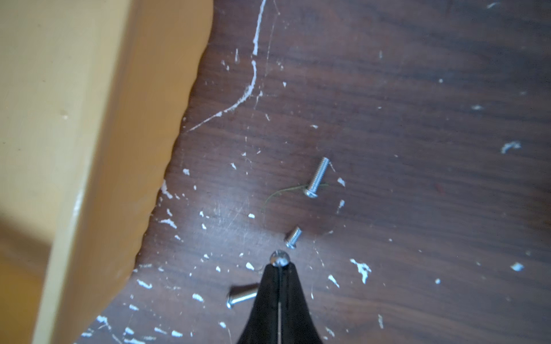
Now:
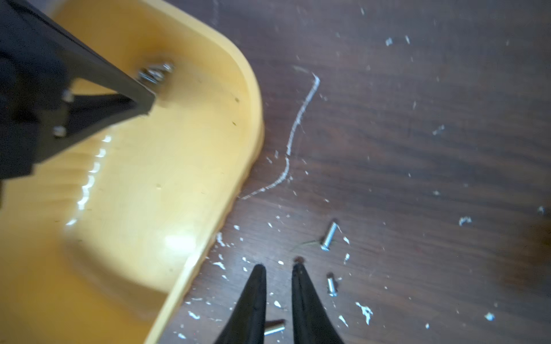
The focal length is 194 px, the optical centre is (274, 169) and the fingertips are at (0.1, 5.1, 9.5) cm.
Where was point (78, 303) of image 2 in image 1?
out of view
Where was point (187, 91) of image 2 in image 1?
out of view
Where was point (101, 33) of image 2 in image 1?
out of view
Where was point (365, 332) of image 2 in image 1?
[360, 292]
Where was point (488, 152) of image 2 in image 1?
out of view
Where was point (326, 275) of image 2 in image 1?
[313, 228]
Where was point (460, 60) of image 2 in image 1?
out of view
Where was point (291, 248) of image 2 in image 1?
[265, 196]
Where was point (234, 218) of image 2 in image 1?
[181, 159]
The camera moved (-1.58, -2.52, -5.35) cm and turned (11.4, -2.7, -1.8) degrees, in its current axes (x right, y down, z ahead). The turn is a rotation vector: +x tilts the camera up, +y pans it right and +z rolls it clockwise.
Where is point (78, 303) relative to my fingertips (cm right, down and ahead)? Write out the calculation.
Same point in image 1: out of view, so can't triangulate
Estimated depth: about 17.6 cm
Right of the camera: about -17.9 cm
Down from the camera: about 11.5 cm
From the fingertips = (right, down, depth) - fingertips = (-17.9, 11.5, 17.6) - (0.1, 5.1, 9.5) = (-18.0, 6.4, 8.1) cm
Between the fingers? no
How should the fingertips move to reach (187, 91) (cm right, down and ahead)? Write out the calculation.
Same point in image 1: out of view, so can't triangulate
Estimated depth: about 18.1 cm
Right of the camera: about -8.2 cm
Down from the camera: about -6.8 cm
From the fingertips = (right, down, depth) - fingertips = (-8.2, -6.8, 18.1) - (0.1, 5.1, 9.5) = (-8.3, -11.9, 8.6) cm
Between the fingers? no
